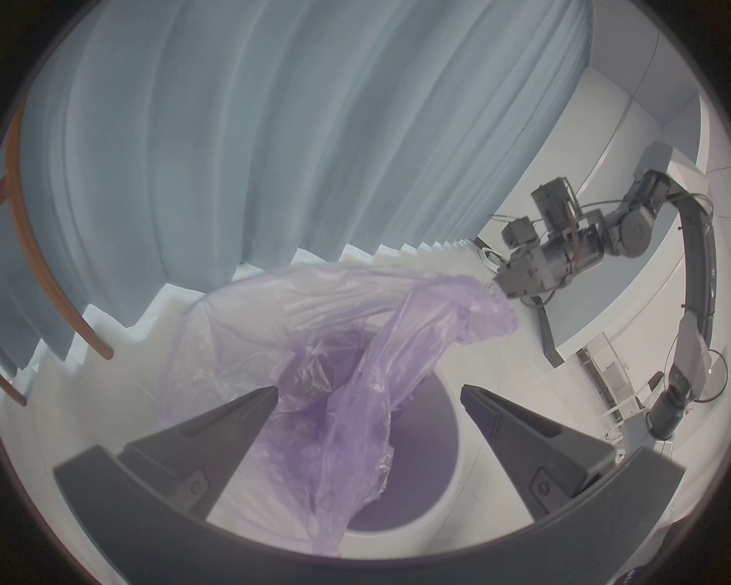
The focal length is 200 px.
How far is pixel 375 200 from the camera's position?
0.622 metres

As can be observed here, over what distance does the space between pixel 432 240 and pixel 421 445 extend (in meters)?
1.107

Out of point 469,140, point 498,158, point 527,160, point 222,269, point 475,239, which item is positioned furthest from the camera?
point 475,239

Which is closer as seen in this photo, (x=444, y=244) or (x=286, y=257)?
(x=286, y=257)

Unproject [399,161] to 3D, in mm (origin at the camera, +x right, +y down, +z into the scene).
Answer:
(108, -408, 538)

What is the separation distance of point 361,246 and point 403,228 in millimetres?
225

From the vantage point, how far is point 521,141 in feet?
2.754

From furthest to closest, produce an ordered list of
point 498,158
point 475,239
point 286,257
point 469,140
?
1. point 475,239
2. point 498,158
3. point 469,140
4. point 286,257

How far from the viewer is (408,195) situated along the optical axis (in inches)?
24.49

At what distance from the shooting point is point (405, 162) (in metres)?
0.541

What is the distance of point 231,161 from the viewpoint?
229 millimetres

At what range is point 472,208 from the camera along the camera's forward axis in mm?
1170

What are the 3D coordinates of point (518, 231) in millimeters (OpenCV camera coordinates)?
(217, -87, 229)

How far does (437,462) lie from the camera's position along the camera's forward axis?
7.07 inches

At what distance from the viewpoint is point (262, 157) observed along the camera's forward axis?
0.964ft

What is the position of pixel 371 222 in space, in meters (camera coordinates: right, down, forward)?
(0.023, -0.250, 0.679)

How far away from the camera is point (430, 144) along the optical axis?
50.0cm

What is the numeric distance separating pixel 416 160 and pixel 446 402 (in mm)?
640

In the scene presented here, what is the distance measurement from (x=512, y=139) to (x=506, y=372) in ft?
4.067

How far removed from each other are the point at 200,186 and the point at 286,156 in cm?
16.0

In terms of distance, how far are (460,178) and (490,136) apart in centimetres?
25.4

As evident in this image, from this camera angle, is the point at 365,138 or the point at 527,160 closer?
the point at 365,138
